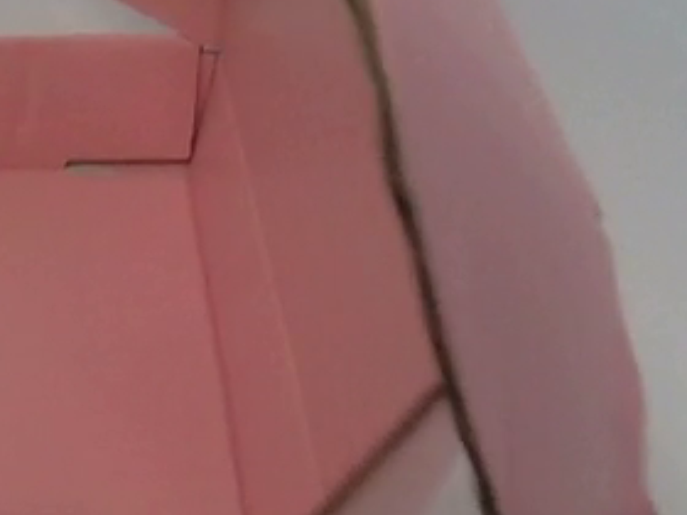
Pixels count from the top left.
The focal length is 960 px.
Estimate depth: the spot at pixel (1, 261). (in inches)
9.2 inches, roughly.

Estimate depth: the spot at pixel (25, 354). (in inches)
8.6 inches, roughly.

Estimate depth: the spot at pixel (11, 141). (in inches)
9.6 inches, roughly.

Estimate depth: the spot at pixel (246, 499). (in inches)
8.1 inches, roughly.

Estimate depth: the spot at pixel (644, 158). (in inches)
12.4 inches, roughly.

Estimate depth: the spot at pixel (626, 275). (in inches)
11.1 inches, roughly.

